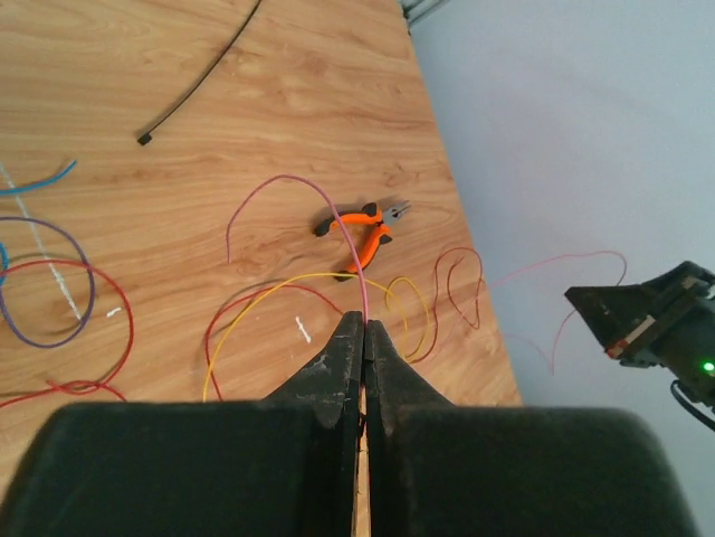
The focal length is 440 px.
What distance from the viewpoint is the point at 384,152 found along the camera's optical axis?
0.550 meters

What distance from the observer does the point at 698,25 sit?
1.727 feet

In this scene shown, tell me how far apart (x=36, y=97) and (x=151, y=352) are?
176mm

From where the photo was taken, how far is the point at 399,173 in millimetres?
565

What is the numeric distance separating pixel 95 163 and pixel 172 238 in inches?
2.70

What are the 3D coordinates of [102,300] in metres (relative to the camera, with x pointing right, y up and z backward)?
(-0.166, -0.018, -0.274)

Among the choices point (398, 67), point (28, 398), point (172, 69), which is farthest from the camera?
point (398, 67)

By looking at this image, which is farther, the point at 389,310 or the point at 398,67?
the point at 398,67

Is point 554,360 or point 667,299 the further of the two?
point 554,360

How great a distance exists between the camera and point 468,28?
2.266ft

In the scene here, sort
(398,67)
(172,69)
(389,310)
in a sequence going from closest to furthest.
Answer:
(172,69) → (389,310) → (398,67)

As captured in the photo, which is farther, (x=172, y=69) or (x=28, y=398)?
(x=172, y=69)

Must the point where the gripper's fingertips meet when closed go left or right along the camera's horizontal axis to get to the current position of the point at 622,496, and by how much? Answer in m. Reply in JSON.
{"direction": "right", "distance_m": 0.019}

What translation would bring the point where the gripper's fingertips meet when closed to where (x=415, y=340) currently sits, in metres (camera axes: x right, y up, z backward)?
(0.060, -0.061, -0.362)

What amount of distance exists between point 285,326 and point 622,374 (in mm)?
550

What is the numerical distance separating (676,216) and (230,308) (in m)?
0.583

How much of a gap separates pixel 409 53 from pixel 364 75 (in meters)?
0.150

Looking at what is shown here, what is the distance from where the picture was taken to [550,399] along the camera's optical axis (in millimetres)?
735

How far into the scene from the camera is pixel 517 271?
2.369 ft

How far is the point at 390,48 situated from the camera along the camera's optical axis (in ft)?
2.031

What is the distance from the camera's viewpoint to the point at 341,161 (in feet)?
1.583

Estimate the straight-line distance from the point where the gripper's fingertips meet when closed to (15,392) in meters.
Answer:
0.211

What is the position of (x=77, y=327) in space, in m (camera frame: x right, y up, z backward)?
(-0.173, -0.033, -0.261)

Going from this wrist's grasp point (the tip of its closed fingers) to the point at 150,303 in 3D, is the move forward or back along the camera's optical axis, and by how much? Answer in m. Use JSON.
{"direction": "forward", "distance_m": 0.147}

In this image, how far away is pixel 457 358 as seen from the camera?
570mm

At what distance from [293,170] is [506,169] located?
0.411 metres

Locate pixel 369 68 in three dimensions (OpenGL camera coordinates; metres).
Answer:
(0.006, 0.265, -0.567)
